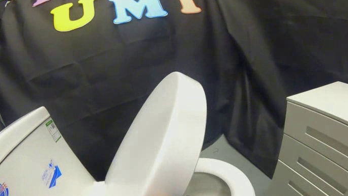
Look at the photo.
### Tell which is farther away: the spot at <77, 191> or the floor seen at <255, 171>. Tell me briefly.
The floor seen at <255, 171>.

### 20 cm: is the seat seen at <242, 191> farther than that from the camera? Answer yes or no.
yes

### Is the camera closer to the spot at <244, 186> than to the spot at <157, 82>? Answer yes or no.
yes

### Camera-to-spot at <117, 98> range? Tell me briefly.
Approximately 95.5 cm.

### Compute the depth of the spot at <47, 85> in camera coordinates. Tell me briefly.
80.5 cm, roughly.

